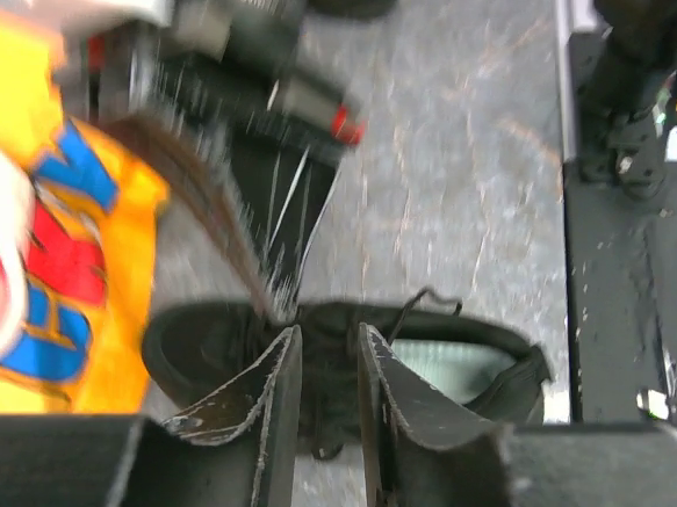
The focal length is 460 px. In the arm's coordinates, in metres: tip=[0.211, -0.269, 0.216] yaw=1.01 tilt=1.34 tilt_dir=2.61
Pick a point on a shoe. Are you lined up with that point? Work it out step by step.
Shoe: at (194, 341)
Where the gripper would land if lowered straight down: (356, 410)
Offset right in the image ≈ -0.109 m
Offset up in the image ≈ 0.049 m
Image right, in the arm's axes = (cos(yaw), sin(yaw)) = (cos(1.01), sin(1.01)) = (0.532, 0.847)
Image up, in the arm's axes = (-sin(yaw), cos(yaw)) = (-0.847, 0.532)
Move = offset right · image right + offset up · image up = -0.109 · (0.532, 0.847) + 0.049 · (-0.847, 0.532) = (-0.099, -0.066) m
Goal = tip + move = (0.211, -0.269) + (-0.099, -0.066) = (0.112, -0.335) m
Distance to move = √((-0.099)² + (-0.066)²) = 0.119 m
Lined up (within 0.02 m)? 0.119 ≥ 0.02, so no
